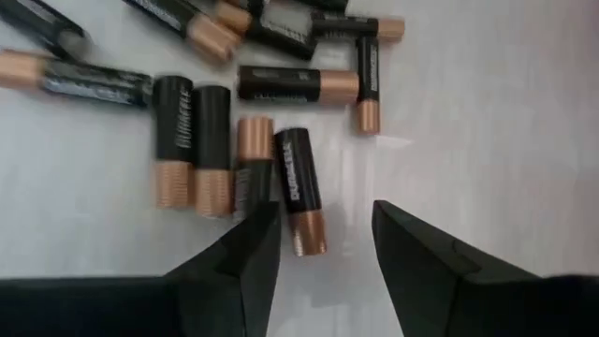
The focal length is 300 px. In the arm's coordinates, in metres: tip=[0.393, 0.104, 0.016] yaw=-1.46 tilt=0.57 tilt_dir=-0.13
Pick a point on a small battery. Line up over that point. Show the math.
Small battery: pixel (292, 139)
Going straight down, the gripper lands at: (324, 218)
Gap right in the picture ≈ -0.013 m
Gap up in the picture ≈ 0.030 m
Picture right, in the arm's axes = (cos(yaw), sin(yaw)) = (cos(-1.46), sin(-1.46)) = (0.111, -0.994)
Picture up, in the arm's axes = (-sin(yaw), cos(yaw)) = (0.994, 0.111)
Move = gap right * picture right + gap up * picture up = -0.013 * (0.111, -0.994) + 0.030 * (0.994, 0.111) = (0.028, 0.016) m
Goal = tip + move = (0.393, 0.104) + (0.028, 0.016) = (0.421, 0.120) m
Distance to move = sqrt(0.028^2 + 0.016^2) = 0.032 m
Lined up to begin with (within 0.02 m)? 0.032 >= 0.02, so no
